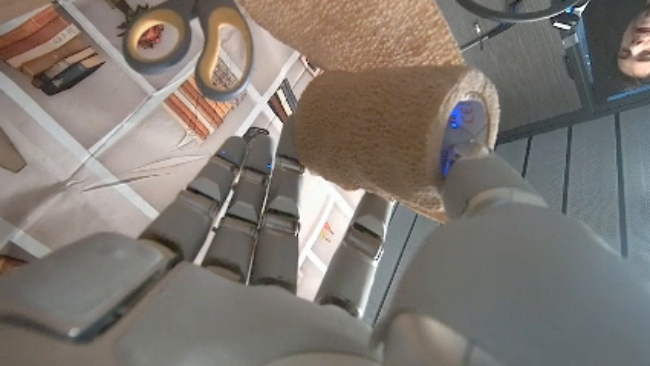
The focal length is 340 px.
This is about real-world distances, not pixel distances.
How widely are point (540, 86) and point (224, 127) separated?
188.1 centimetres

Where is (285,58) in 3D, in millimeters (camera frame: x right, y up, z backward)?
(-104, 290, -886)

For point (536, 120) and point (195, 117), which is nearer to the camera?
point (195, 117)

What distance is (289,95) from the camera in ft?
2.876

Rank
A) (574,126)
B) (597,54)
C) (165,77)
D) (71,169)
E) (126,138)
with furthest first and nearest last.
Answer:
(574,126), (597,54), (165,77), (126,138), (71,169)

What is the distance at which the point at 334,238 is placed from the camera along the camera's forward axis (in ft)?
2.986

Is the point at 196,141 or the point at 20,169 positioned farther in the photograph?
the point at 196,141

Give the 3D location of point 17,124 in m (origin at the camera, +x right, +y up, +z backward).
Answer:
(-0.461, 0.080, -0.492)

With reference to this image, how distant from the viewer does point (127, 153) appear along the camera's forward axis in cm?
59.4

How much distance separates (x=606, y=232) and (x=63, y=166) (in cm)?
179.9

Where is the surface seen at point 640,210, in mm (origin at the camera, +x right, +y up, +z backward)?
(1237, -105, -1406)

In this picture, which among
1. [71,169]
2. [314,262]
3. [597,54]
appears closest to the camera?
[71,169]

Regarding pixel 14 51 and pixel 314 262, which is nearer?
pixel 14 51

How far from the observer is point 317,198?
2.919ft

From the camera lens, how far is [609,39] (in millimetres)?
1688

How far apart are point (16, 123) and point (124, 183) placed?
165 mm

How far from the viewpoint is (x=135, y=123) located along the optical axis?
0.607 meters

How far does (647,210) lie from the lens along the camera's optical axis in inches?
54.55

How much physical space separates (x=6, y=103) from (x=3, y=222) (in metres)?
0.162

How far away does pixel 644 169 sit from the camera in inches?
60.07

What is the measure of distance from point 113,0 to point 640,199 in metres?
1.880

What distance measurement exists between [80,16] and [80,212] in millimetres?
315

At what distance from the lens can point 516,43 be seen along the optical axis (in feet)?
6.123
